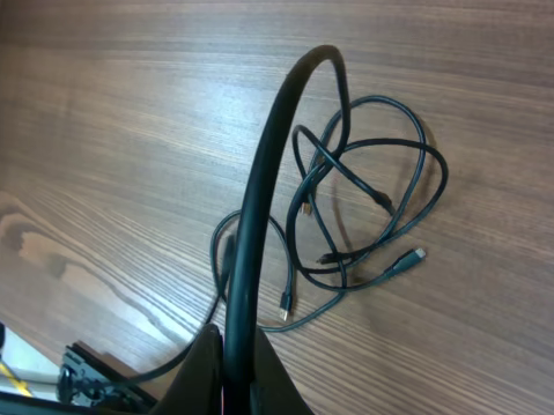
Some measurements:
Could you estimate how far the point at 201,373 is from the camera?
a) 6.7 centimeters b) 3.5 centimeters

a) 6.7 centimeters

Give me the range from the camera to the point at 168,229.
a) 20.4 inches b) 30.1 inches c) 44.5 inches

a) 20.4 inches

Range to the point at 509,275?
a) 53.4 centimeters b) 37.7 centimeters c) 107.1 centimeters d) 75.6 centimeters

b) 37.7 centimeters

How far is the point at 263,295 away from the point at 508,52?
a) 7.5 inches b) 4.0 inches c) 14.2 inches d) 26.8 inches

c) 14.2 inches

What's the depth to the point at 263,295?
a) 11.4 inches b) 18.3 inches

b) 18.3 inches

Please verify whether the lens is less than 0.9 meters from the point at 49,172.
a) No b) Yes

b) Yes

